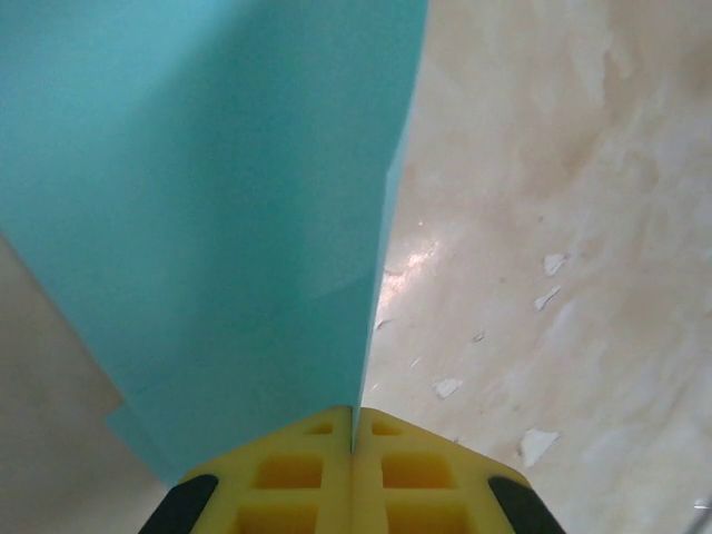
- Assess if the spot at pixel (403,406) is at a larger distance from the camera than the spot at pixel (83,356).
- Yes.
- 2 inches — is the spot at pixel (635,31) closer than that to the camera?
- No.
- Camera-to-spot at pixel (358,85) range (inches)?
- It's roughly 3.9 inches from the lens.
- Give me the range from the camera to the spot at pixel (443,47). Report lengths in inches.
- Roughly 4.1 inches from the viewpoint.
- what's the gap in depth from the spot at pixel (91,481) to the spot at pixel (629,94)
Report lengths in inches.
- It's 1.6 inches farther away.
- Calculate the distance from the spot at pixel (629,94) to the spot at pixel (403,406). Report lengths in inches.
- Straight line: 4.4 inches.
